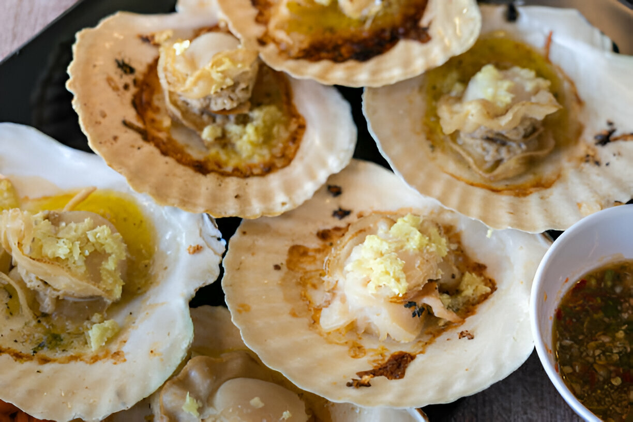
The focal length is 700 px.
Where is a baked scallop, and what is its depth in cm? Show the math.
Location: (381, 294)
Endpoints: (225, 274), (526, 312)
Size in pixels = sqrt((526 - 225)^2 + (312 - 274)^2) = 303 px
True size: about 10.0 cm
Depth = focal length * true size / size in pixels = 700 * 10.0 / 303 = 23.1 cm
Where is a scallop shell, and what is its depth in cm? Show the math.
Location: (336, 362)
Endpoints: (225, 276), (528, 325)
Size in pixels = sqrt((528 - 225)^2 + (325 - 276)^2) = 307 px
True size: about 10.1 cm
Depth = focal length * true size / size in pixels = 700 * 10.1 / 307 = 23.0 cm
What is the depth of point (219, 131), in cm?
26.0
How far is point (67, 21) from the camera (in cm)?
27.4
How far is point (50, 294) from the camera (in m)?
0.234
